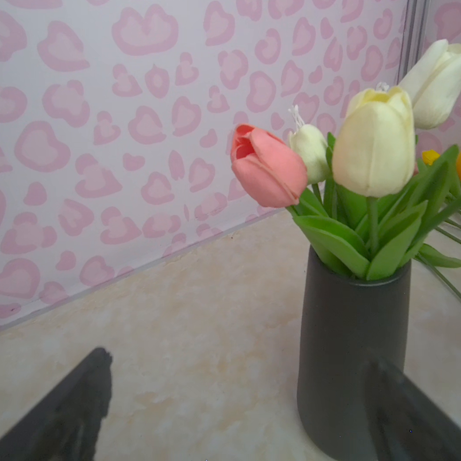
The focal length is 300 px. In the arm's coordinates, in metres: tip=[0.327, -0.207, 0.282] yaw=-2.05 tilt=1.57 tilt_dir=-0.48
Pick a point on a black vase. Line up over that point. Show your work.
Black vase: pixel (354, 312)
Going straight down, the gripper lands: below the picture
Offset right in the picture ≈ 0.078 m
Offset up in the picture ≈ 0.087 m
Picture right, in the arm's axes = (cos(yaw), sin(yaw)) = (cos(-2.05), sin(-2.05)) = (-0.461, -0.887)
Picture up, in the arm's axes = (-sin(yaw), cos(yaw)) = (0.887, -0.461)
Move = offset right × picture right + offset up × picture up = 0.078 × (-0.461, -0.887) + 0.087 × (0.887, -0.461) = (0.041, -0.109) m
New position = tip + move = (0.327, -0.207) + (0.041, -0.109) = (0.368, -0.316) m
Length of the move = √(0.041² + (-0.109)²) = 0.116 m
Lined up before moving (within 0.02 m)? 0.116 ≥ 0.02, so no
